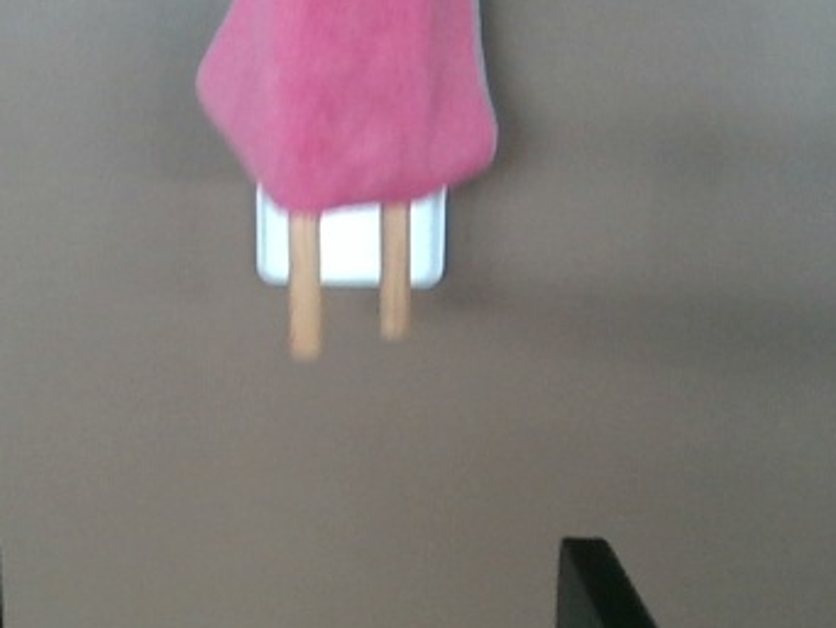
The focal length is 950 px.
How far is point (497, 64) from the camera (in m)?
0.519
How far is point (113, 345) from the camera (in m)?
0.569
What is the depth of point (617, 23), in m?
0.510
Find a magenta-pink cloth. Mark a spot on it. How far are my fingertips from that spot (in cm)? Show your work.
Where the fingertips would meet: at (280, 590), depth ≈ 16.4 cm
Magenta-pink cloth: at (341, 81), depth ≈ 40.3 cm
Ahead = object depth - fingertip depth = 40.3 - 16.4 = 23.9 cm
Right of the fingertips ≈ 1.1 cm
Down from the fingertips ≈ -12.6 cm
Straight-line distance = √(ahead² + right² + down²) = √(23.9² + 1.1² + (-12.6)²) = 27.0 cm
